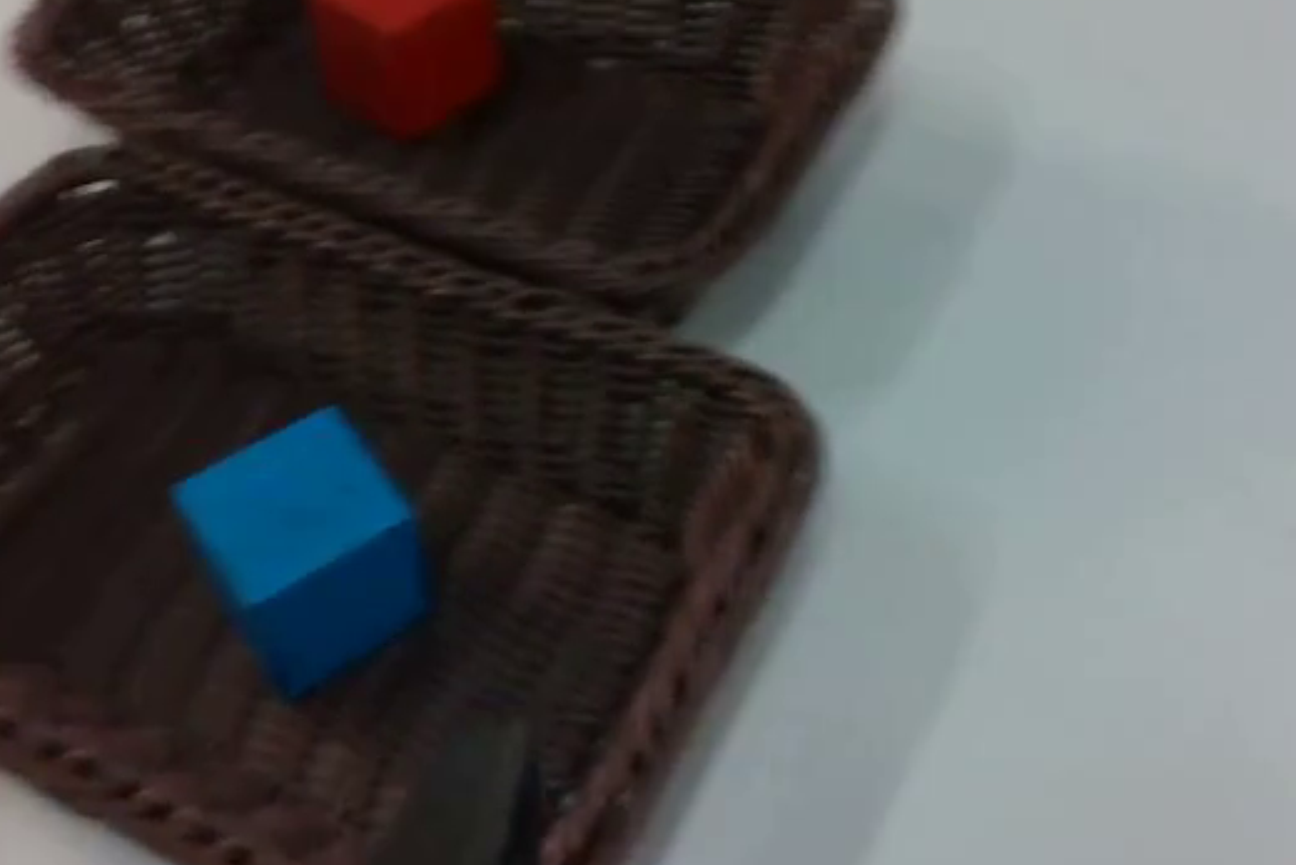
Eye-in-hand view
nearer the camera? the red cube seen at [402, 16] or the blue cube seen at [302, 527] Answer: blue cube
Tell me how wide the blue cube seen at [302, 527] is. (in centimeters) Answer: 5.3
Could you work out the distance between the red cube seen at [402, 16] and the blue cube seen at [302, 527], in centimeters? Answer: 22.9
